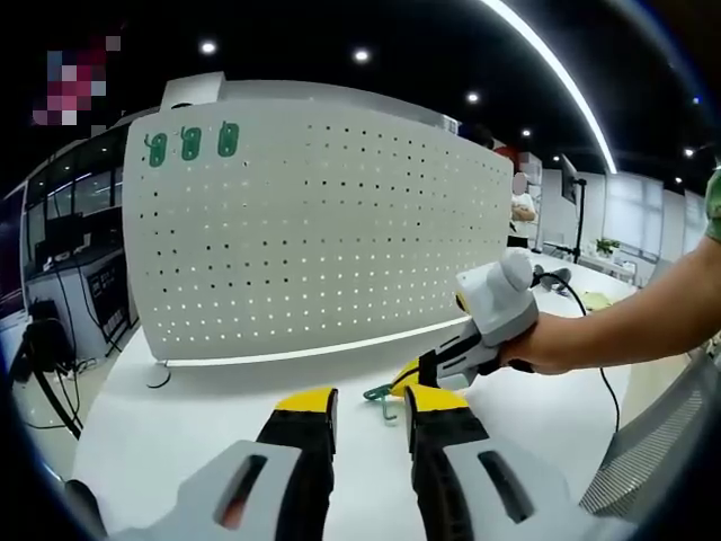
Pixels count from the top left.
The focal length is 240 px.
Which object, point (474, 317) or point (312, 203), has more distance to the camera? My answer is point (312, 203).
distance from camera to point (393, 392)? Close to 0.250 m.
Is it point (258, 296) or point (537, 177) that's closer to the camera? That's point (258, 296).
